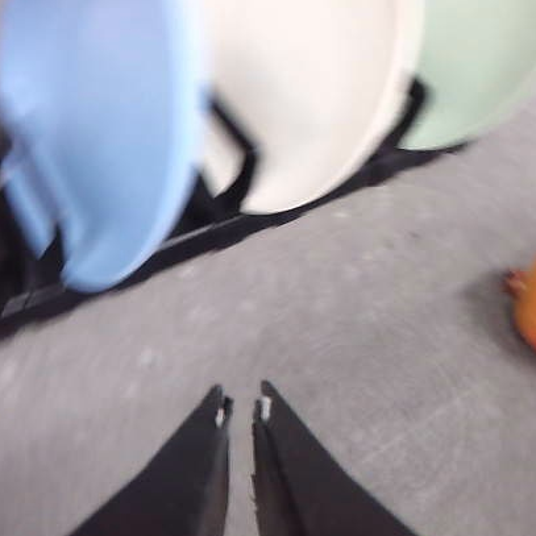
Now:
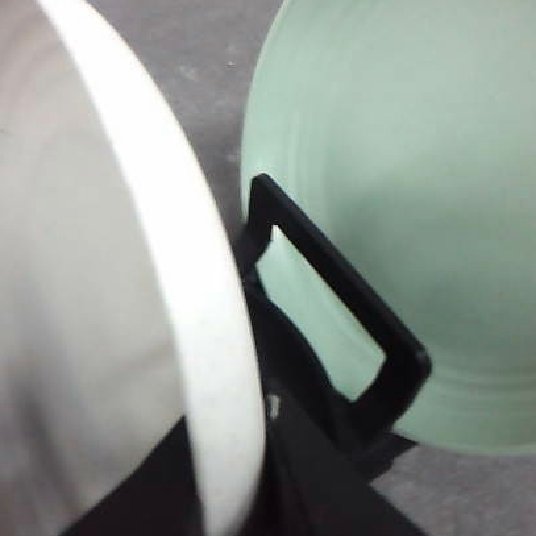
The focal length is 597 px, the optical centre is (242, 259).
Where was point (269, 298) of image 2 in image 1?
hidden
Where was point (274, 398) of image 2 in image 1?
on the gripper
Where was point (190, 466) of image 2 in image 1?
on the gripper
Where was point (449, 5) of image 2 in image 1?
out of view
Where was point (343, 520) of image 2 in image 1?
on the gripper
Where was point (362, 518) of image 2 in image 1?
on the gripper
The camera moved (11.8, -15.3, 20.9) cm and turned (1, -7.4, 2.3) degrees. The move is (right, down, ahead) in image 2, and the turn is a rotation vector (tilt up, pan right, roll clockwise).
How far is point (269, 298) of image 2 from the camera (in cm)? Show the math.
Same point in image 1: hidden, so can't triangulate
Depth by eye ≈ 27.5 cm
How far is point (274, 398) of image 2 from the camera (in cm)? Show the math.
Same point in image 1: it moves with the camera, so can't triangulate
Depth by eye ≈ 11.7 cm
